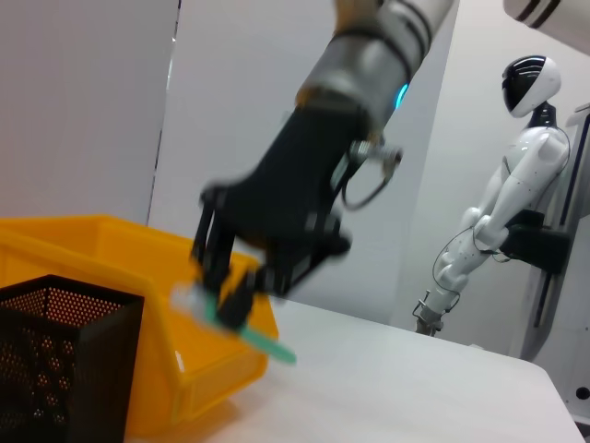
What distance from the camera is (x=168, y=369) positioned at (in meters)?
0.366

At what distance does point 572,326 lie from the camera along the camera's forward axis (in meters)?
1.853

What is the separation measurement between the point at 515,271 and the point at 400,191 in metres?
1.846

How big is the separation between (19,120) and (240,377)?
0.344m

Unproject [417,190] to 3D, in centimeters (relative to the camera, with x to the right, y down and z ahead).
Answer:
(18.4, -4.8, 80.7)

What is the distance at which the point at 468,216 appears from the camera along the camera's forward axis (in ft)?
6.698

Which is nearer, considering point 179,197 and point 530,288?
point 179,197

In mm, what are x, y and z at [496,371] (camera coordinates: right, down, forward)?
(249, 177, 680)

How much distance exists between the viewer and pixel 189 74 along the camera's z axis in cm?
83.9

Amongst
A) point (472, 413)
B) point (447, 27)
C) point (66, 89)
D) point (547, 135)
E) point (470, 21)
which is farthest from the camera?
point (470, 21)

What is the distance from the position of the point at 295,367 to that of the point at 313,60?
0.450 metres

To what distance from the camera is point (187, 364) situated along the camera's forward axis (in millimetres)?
504

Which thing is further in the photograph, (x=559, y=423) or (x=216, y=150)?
(x=216, y=150)

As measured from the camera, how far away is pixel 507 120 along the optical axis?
7.854 ft

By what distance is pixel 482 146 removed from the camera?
2425mm

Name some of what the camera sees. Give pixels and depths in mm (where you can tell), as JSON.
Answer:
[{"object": "holder", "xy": [54, 359], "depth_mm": 304}, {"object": "stick", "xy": [267, 342]}]

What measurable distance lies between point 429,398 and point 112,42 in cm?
54.5

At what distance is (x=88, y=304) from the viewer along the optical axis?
14.71 inches
